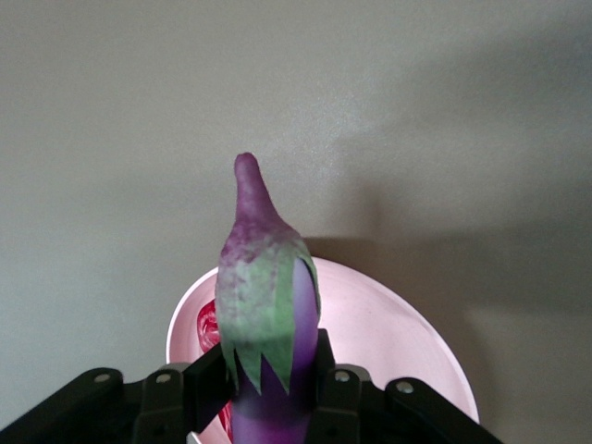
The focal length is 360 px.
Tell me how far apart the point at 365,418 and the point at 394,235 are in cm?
10.8

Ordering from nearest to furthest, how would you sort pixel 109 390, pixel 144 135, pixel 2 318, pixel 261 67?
pixel 109 390
pixel 261 67
pixel 144 135
pixel 2 318

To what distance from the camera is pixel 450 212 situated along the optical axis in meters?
0.18

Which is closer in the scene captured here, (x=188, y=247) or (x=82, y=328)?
(x=188, y=247)

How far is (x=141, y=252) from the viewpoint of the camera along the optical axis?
0.27 metres

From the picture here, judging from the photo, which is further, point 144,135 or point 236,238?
point 144,135

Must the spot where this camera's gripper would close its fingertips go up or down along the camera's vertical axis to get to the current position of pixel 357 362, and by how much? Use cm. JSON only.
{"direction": "down", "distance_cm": 2.1}

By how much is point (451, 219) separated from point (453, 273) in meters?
0.03

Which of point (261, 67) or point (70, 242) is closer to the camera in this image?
point (261, 67)

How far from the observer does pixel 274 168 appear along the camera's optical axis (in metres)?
0.21

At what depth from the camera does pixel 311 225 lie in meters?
0.21

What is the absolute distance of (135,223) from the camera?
26.0cm

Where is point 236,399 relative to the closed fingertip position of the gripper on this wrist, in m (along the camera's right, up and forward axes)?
(-0.011, 0.003, -0.042)

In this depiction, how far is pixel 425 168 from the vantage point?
18.1cm

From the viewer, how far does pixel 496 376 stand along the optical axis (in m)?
0.20

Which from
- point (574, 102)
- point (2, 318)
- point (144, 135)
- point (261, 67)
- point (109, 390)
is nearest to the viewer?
point (109, 390)

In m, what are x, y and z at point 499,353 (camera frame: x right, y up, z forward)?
(0.108, -0.069, 0.192)

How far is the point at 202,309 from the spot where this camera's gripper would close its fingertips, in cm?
9.0

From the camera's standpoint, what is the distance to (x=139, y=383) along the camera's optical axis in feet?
0.37

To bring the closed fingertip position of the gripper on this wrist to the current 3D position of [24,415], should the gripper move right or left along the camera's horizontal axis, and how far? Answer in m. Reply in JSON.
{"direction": "left", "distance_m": 0.060}

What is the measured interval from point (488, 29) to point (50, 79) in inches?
10.93

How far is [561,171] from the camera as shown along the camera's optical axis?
160 mm

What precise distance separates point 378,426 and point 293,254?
0.189ft

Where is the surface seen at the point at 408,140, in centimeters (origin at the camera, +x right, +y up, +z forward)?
(5.5, 4.3, 18.0)

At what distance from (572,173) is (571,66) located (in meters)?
0.04

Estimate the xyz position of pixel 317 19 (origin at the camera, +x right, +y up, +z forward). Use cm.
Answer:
(1.0, 10.4, 18.0)

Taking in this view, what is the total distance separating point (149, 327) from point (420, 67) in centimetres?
26.3
